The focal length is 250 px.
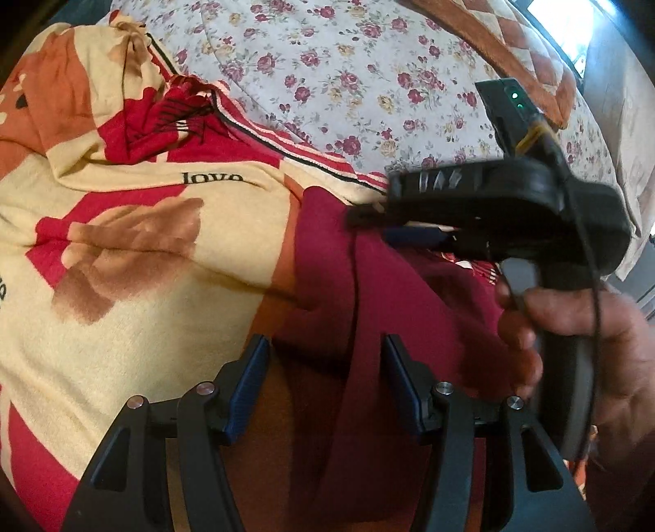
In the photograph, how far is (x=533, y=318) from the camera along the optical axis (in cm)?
9.0

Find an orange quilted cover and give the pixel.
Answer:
(511, 44)

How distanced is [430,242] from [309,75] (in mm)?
261

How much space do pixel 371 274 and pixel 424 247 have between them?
6.6 centimetres

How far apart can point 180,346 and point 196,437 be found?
0.060m

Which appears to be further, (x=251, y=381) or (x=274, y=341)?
(x=274, y=341)

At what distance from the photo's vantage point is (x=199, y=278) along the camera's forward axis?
4.86 inches

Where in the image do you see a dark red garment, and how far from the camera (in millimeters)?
(368, 327), 120 millimeters

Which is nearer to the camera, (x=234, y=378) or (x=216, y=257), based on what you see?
(x=234, y=378)

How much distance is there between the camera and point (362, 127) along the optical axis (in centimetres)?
28.1

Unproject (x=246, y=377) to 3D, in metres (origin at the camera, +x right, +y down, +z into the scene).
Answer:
(-0.030, 0.037, 0.083)

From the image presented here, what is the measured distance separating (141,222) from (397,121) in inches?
12.28

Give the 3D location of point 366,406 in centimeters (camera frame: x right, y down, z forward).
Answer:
(1.7, 5.7, 9.7)

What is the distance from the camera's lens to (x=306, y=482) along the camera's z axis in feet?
0.271

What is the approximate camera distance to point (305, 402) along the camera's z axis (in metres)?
0.107

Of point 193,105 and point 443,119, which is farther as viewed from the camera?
point 443,119

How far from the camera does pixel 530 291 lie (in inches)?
3.70

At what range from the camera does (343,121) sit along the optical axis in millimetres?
276

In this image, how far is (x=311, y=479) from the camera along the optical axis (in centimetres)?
8.4
